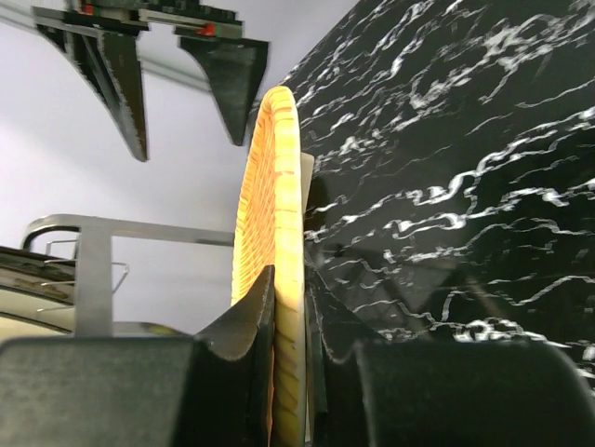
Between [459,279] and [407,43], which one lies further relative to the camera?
[407,43]

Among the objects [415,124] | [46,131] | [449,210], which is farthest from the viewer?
[46,131]

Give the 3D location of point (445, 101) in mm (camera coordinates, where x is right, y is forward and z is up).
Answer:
(188, 461, 161)

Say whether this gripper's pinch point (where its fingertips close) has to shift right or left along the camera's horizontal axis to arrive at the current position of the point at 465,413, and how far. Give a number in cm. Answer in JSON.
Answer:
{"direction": "right", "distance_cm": 1.6}

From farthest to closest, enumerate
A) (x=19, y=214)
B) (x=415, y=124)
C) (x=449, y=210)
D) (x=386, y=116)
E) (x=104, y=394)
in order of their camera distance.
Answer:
(x=19, y=214) > (x=386, y=116) > (x=415, y=124) > (x=449, y=210) > (x=104, y=394)

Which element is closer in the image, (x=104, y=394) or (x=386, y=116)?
(x=104, y=394)

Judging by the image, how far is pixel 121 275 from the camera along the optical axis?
679mm

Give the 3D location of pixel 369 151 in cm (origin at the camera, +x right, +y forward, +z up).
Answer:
(11.0, 56.4, 11.7)

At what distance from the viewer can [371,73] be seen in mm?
584

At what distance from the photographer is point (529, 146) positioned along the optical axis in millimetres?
371

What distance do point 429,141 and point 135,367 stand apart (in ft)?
1.627

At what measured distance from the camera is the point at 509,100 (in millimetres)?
394

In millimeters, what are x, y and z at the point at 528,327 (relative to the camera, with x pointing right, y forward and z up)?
(224, 350, -98)

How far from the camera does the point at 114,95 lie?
0.238 meters

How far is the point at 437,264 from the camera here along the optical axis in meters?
0.442

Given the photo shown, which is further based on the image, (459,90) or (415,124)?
(415,124)

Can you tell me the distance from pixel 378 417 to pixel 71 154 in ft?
2.609

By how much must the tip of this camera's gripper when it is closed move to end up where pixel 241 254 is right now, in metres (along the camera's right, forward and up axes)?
(-0.045, 0.147, -0.003)

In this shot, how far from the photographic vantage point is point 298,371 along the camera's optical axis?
10.1cm

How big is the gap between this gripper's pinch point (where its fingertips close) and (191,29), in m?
0.200

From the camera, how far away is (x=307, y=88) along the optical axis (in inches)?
28.99

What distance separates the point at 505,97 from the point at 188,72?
68.9 cm

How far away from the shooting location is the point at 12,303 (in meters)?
0.302

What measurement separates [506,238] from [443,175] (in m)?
0.111

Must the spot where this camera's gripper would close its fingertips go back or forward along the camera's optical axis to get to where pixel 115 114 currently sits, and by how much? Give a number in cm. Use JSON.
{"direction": "forward", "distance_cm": 9.4}

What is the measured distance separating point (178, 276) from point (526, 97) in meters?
0.653

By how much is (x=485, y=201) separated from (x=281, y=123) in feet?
1.109
